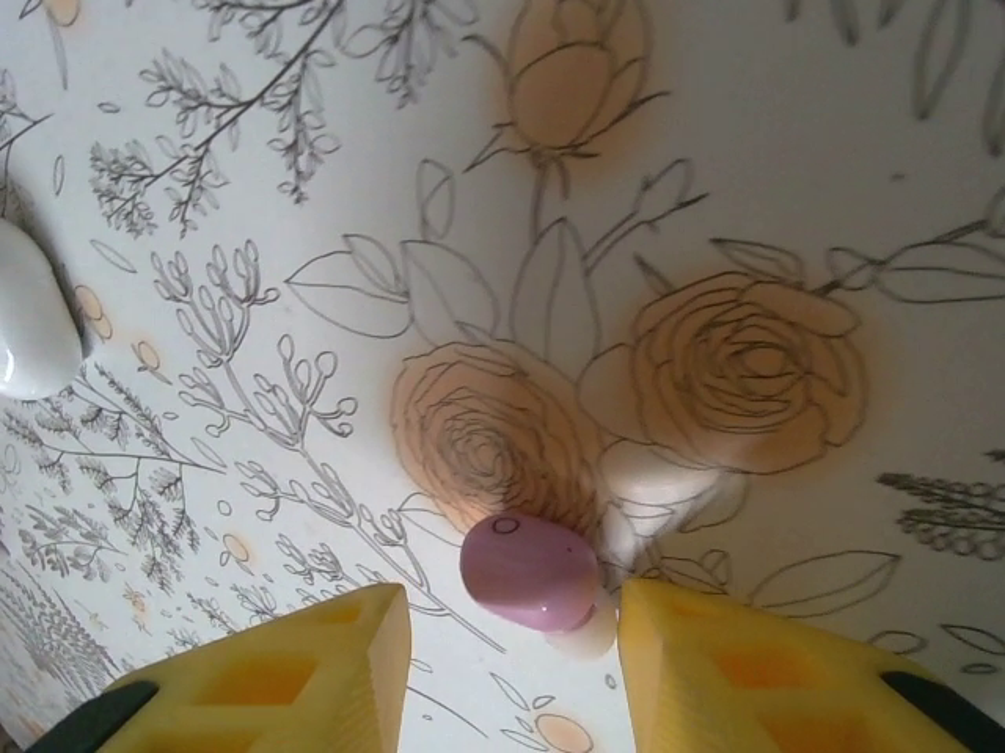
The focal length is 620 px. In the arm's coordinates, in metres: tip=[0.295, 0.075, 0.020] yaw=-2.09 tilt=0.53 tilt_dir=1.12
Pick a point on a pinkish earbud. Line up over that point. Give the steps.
Pinkish earbud: at (529, 571)
Spot straight below the gripper: (514, 609)
Offset right in the image ≈ 0.002 m
Offset up in the image ≈ 0.007 m
Image right, in the arm's axes = (cos(yaw), sin(yaw)) = (cos(-2.09), sin(-2.09)) = (-0.496, -0.868)
Image up, in the arm's axes = (-sin(yaw), cos(yaw)) = (0.868, -0.496)
Move = offset right × image right + offset up × image up = 0.002 × (-0.496, -0.868) + 0.007 × (0.868, -0.496) = (0.005, -0.005) m
Target = tip + move = (0.295, 0.075) + (0.005, -0.005) = (0.300, 0.070) m
Length of the move = √(0.005² + (-0.005)²) = 0.007 m
Already lined up (within 0.02 m)? 0.007 < 0.02, so yes
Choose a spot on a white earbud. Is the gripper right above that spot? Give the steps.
White earbud: at (29, 330)
Spot straight below the gripper: (514, 609)
Offset right in the image ≈ -0.121 m
Offset up in the image ≈ 0.024 m
Image right, in the arm's axes = (cos(yaw), sin(yaw)) = (cos(-2.09), sin(-2.09)) = (-0.496, -0.868)
Image up, in the arm's axes = (-sin(yaw), cos(yaw)) = (0.868, -0.496)
Move = offset right × image right + offset up × image up = -0.121 × (-0.496, -0.868) + 0.024 × (0.868, -0.496) = (0.081, 0.093) m
Target = tip + move = (0.295, 0.075) + (0.081, 0.093) = (0.376, 0.168) m
Length of the move = √(0.081² + 0.093²) = 0.123 m
Lined up (within 0.02 m)? 0.123 ≥ 0.02, so no
